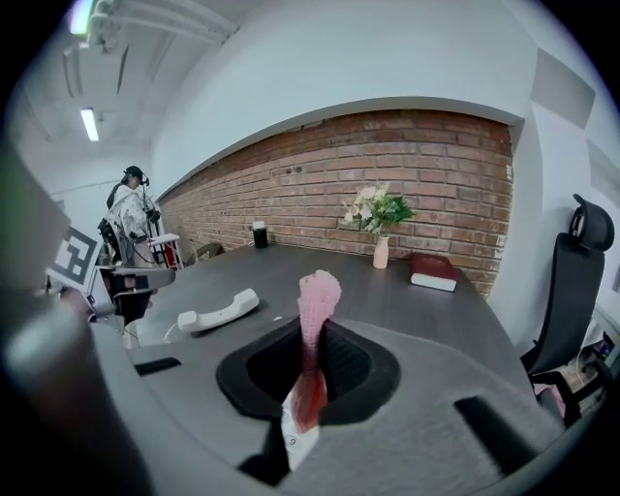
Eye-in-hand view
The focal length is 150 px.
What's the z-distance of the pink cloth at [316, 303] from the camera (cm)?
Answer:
9.2 centimetres
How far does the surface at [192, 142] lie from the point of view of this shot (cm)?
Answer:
101.8 centimetres
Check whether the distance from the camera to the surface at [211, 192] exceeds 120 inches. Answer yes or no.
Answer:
no
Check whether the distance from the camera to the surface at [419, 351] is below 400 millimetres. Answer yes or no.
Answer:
yes
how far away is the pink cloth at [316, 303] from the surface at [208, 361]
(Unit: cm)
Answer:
29.2 centimetres
